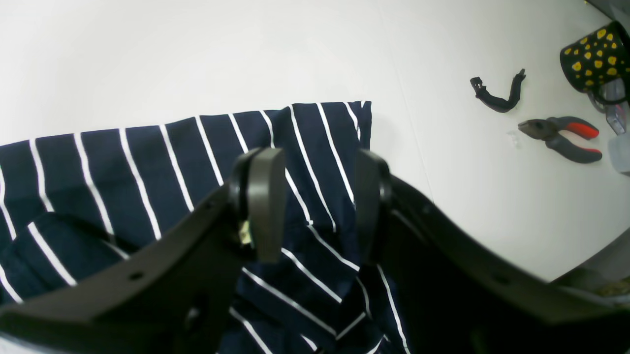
Input: Is it the T-shirt at (123, 167) or the point at (487, 141) that's farther from the camera?
Output: That would be the point at (487, 141).
Input: Compute the depth of the point at (345, 54) in camera coordinates. Use centimeters.
Output: I'd say 31.1 cm.
Input: Is the point at (421, 167) out past 50 cm from the camera? Write 1 for yes and 0 for no.
Output: 0
Input: How far is the T-shirt at (123, 167) away from the point at (441, 55)? Use centimeters.
Output: Approximately 39.0 cm.
Input: I want to know how far the point at (372, 142) is from the camera. Use centimeters.
Output: It's about 29.8 cm away.
